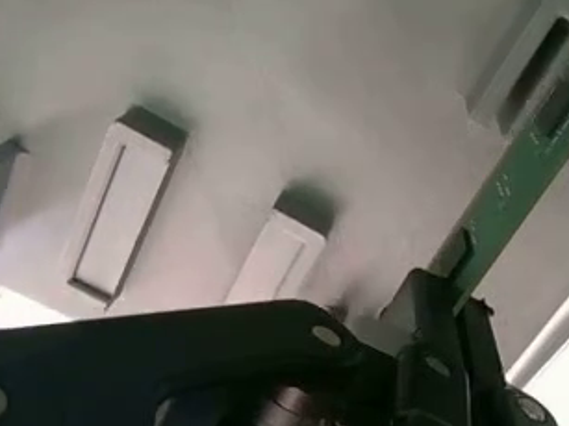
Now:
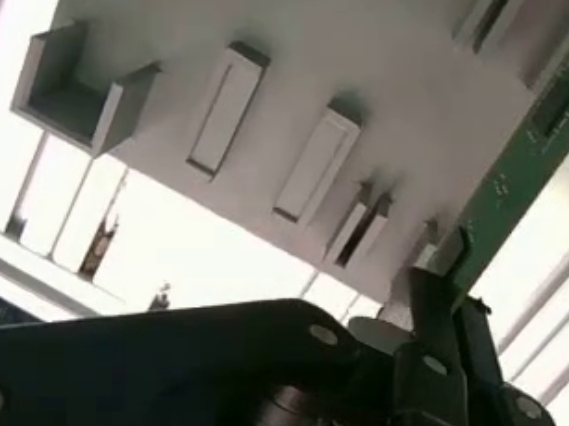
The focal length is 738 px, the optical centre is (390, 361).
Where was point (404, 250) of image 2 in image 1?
hidden
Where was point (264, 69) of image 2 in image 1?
[176, 151]
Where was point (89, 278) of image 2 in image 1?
out of view
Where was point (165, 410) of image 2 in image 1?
on the gripper
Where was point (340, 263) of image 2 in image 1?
hidden
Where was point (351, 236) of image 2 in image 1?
hidden
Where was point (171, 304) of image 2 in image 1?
out of view
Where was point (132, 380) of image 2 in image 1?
on the gripper
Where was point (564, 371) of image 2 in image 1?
out of view
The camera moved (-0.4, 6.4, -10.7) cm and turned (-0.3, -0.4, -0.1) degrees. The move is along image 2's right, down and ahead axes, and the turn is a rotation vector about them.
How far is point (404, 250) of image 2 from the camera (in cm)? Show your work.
In image 1: hidden, so can't triangulate
Depth ≈ 35.2 cm
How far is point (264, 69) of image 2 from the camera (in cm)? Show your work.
In image 1: (176, 151)
Lens distortion: small
With the camera's turn undone = (176, 151) rotated by (0.3, 0.4, 0.1) degrees = (182, 147)
Disparity in x = 182 - 264 = -82 px
Pixels from centre = 182 - 390 = -208 px
Depth = (focal length * move right - pixels from centre * move ahead) / disparity = (738 * (-0.4) - (-208) * (-10.7)) / (-82) = (-295.2 - 2225.6) / (-82) = -2520.8 / (-82) = 30.7 cm
